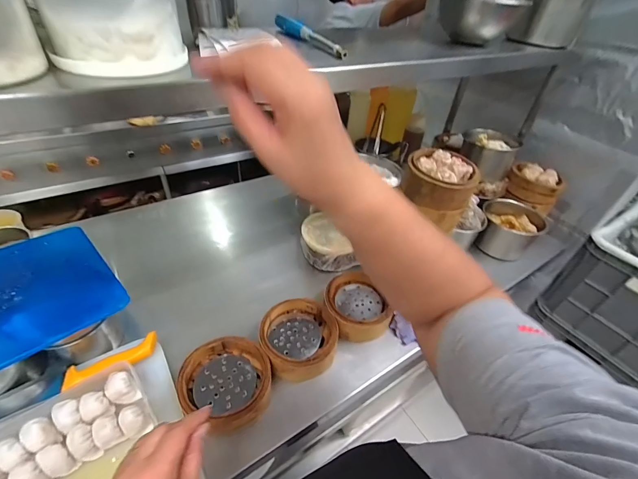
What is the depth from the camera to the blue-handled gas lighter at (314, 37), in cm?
48.8
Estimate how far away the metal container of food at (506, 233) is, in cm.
86.9
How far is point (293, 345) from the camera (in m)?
0.55
